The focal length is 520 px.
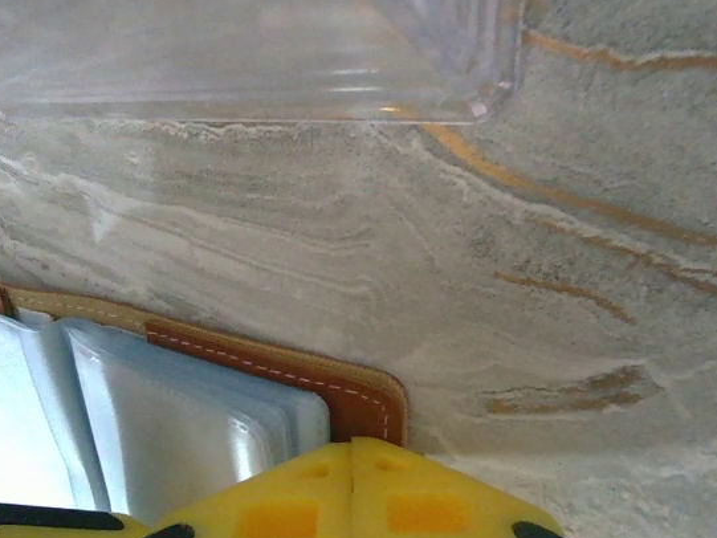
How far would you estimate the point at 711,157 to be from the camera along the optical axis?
0.057m

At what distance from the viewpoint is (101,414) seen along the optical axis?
0.115m

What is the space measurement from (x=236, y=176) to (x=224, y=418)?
42 mm

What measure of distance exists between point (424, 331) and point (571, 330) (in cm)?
2.2

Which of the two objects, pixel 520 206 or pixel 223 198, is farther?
pixel 223 198

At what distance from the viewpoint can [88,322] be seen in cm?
11.8

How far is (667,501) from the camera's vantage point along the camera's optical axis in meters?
0.074

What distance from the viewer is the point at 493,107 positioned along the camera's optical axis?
0.065 metres

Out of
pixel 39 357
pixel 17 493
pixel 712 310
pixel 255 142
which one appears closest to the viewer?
pixel 712 310

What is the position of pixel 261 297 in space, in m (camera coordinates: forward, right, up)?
(0.094, -0.018, -0.005)

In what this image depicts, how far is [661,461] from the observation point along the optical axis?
0.072 meters

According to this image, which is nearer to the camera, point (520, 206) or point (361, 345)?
point (520, 206)

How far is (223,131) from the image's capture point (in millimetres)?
85

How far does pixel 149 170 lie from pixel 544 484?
87 millimetres

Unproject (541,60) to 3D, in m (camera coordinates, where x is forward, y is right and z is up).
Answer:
(0.061, 0.021, 0.024)

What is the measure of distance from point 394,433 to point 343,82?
0.058m

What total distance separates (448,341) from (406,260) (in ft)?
0.047

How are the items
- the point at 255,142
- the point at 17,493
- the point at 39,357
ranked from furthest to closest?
the point at 17,493
the point at 39,357
the point at 255,142

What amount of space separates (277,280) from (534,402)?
0.152 ft

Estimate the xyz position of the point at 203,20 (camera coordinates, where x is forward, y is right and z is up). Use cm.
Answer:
(7.8, -2.4, 3.8)

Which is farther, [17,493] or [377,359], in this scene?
[17,493]

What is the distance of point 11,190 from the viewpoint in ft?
0.386

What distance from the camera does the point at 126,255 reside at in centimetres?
10.7
